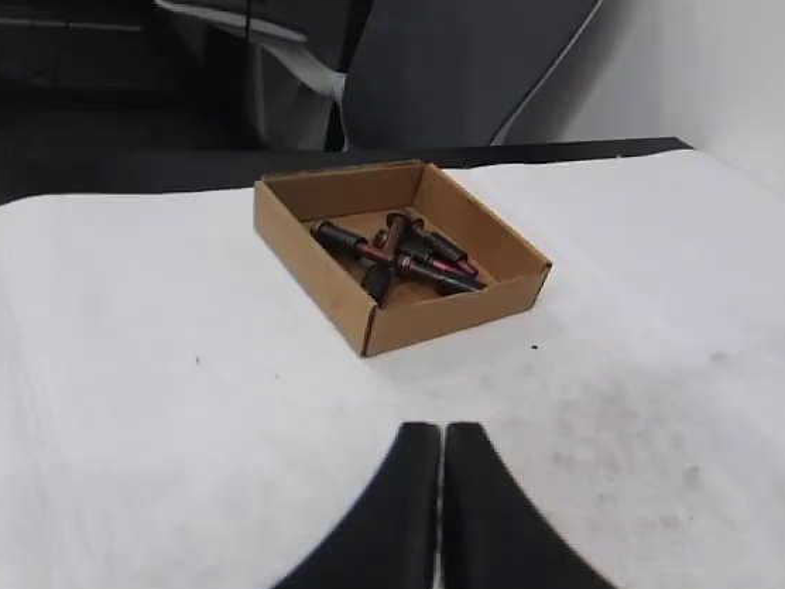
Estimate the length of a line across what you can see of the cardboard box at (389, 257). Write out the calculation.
True size: about 16.9 cm
Edge pixels: (288, 268), (530, 244)
Size in the image = sqrt((530 - 288)^2 + (268 - 244)^2) = 243 px
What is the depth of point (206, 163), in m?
0.564
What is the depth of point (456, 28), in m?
1.056
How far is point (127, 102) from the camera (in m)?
2.013
